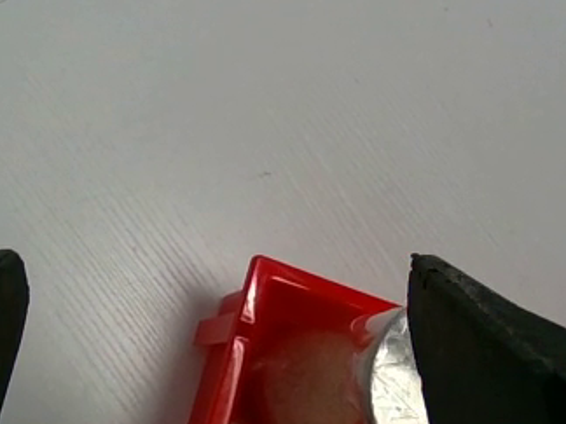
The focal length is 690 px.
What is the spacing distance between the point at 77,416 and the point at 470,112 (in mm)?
315

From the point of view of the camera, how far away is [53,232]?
1.174 feet

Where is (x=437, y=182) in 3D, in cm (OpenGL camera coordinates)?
(9.9, 1.9, -45.0)

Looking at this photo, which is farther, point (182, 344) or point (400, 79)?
point (400, 79)

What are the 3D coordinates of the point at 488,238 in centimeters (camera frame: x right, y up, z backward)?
(13.2, -1.7, -45.4)

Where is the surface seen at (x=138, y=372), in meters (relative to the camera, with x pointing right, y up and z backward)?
(-0.076, -0.084, -0.358)

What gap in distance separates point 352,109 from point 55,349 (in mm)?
231

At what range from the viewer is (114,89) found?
0.388m

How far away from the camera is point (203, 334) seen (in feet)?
1.160

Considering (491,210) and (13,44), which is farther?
(491,210)

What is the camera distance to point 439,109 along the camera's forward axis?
1.522 ft

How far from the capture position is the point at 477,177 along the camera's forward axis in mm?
462

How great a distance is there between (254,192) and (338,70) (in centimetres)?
10.3

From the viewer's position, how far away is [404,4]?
0.474 m

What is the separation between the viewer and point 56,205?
1.188ft

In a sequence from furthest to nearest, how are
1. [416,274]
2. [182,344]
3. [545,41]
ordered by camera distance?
[545,41] > [182,344] > [416,274]

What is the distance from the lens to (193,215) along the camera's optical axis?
388 millimetres

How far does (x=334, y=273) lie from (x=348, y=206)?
43 mm

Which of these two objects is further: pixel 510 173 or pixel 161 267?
pixel 510 173

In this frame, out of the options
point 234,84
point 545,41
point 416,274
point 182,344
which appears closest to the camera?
point 416,274

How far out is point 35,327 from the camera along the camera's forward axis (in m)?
0.344

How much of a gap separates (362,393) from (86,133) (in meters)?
0.222

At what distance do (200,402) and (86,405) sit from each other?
0.190 ft
